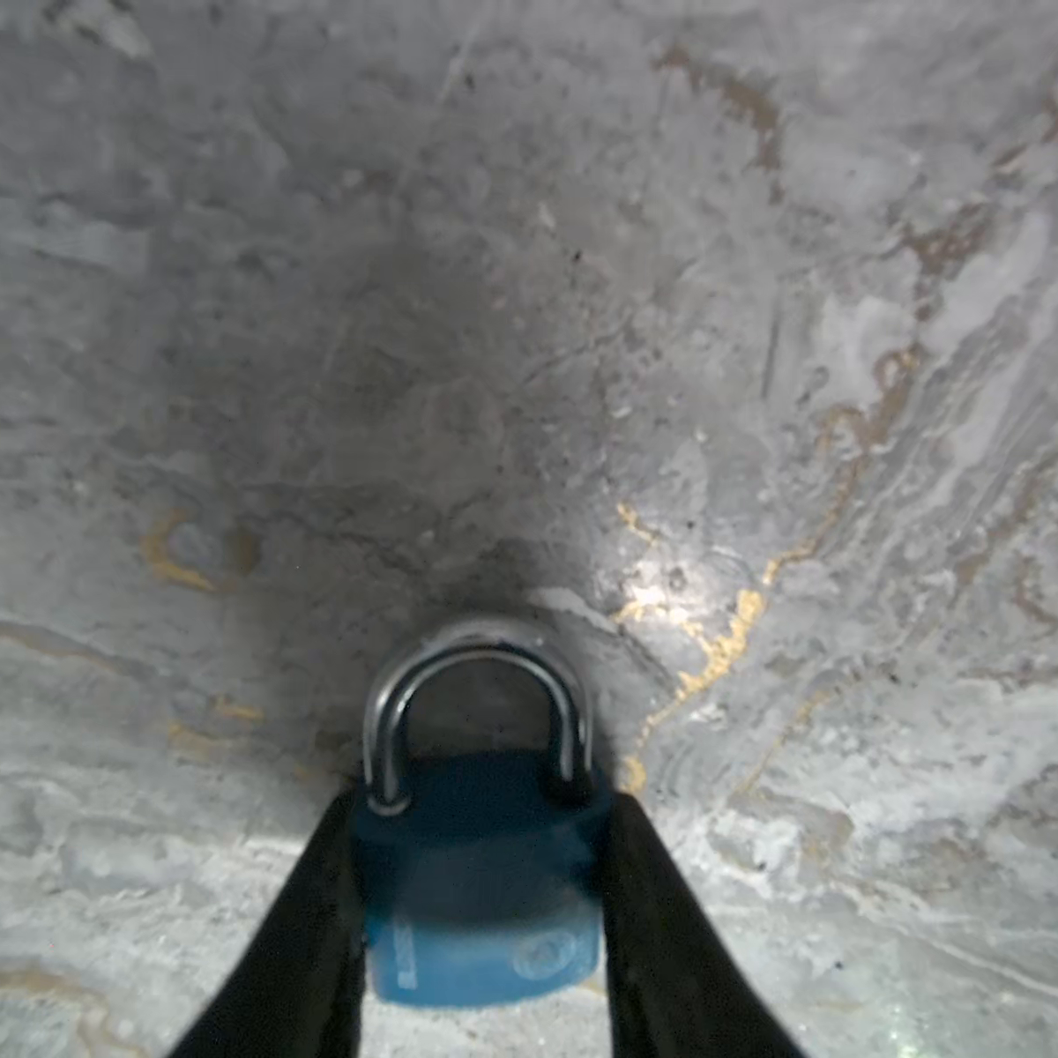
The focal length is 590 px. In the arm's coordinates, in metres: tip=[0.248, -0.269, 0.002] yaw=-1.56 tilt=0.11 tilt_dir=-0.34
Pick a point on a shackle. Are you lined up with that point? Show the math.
Shackle: at (475, 697)
Going straight down, the gripper lands at: (486, 836)
Error right in the image ≈ -0.002 m
Error up in the image ≈ 0.023 m
Image right, in the arm's axes = (cos(yaw), sin(yaw)) = (cos(-1.56), sin(-1.56)) = (0.011, -1.000)
Image up, in the arm's axes = (-sin(yaw), cos(yaw)) = (1.000, 0.011)
Move = error right * image right + error up * image up = -0.002 * (0.011, -1.000) + 0.023 * (1.000, 0.011) = (0.023, 0.002) m
Goal = tip + move = (0.248, -0.269) + (0.023, 0.002) = (0.271, -0.267) m
Distance to move = sqrt(0.023^2 + 0.002^2) = 0.023 m
Lined up (within 0.02 m)? 0.023 >= 0.02, so no
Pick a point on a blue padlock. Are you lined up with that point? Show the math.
Blue padlock: at (475, 880)
Going straight down, the gripper lands at: (486, 836)
Error right in the image ≈ -0.002 m
Error up in the image ≈ 0.007 m, after correcting for the viewing angle (in raw pixels, the point is below the landing spot)
Image right, in the arm's axes = (cos(yaw), sin(yaw)) = (cos(-1.56), sin(-1.56)) = (0.011, -1.000)
Image up, in the arm's axes = (-sin(yaw), cos(yaw)) = (1.000, 0.011)
Move = error right * image right + error up * image up = -0.002 * (0.011, -1.000) + 0.007 * (1.000, 0.011) = (0.007, 0.002) m
Goal = tip + move = (0.248, -0.269) + (0.007, 0.002) = (0.255, -0.267) m
Distance to move = sqrt(0.007^2 + 0.002^2) = 0.007 m
Lined up (within 0.02 m)? 0.007 < 0.02, so yes
